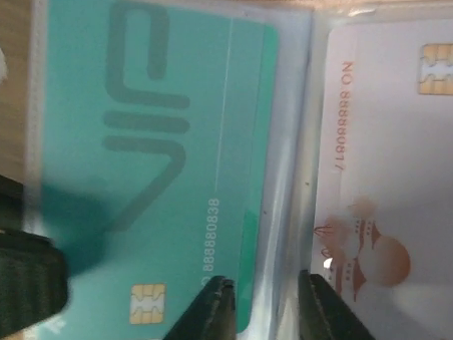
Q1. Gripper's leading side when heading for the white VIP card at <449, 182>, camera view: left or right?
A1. right

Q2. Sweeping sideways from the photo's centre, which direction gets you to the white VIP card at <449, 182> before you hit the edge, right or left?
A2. right

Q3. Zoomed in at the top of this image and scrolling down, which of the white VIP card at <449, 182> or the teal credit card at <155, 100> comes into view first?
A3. the teal credit card

